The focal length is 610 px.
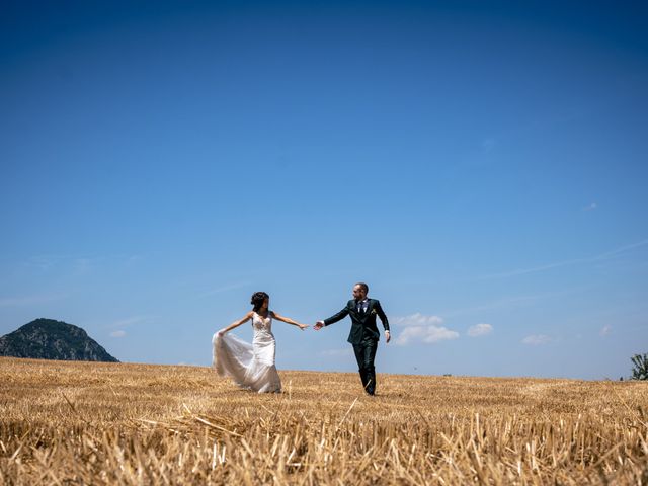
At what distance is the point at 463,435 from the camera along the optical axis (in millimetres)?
3928

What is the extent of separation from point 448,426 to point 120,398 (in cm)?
730

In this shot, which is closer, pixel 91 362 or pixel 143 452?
pixel 143 452

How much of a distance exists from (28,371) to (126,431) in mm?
13372

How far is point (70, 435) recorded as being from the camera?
414cm

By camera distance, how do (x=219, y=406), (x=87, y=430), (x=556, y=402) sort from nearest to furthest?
1. (x=87, y=430)
2. (x=219, y=406)
3. (x=556, y=402)

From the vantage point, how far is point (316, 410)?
23.6ft

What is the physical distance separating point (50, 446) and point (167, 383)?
408 inches

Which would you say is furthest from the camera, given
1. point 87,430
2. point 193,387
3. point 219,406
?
point 193,387

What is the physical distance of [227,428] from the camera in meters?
4.22

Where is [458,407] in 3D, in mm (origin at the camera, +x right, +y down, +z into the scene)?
(2024, 2482, 9172)

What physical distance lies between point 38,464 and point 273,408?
5289 millimetres

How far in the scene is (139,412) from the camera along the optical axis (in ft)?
23.7

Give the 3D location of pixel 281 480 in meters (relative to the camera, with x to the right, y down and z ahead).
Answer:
(-0.18, 1.03, 2.65)

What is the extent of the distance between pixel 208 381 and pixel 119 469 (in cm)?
1240

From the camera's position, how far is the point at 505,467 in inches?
127

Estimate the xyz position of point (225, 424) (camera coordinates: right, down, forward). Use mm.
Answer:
(-695, 1280, 4281)

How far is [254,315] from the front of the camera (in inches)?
529

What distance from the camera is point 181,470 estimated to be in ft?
9.31

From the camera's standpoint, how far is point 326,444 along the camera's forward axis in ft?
11.8

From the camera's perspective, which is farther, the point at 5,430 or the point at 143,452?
the point at 5,430

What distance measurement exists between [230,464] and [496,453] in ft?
5.17

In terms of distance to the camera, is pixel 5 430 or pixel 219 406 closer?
pixel 5 430
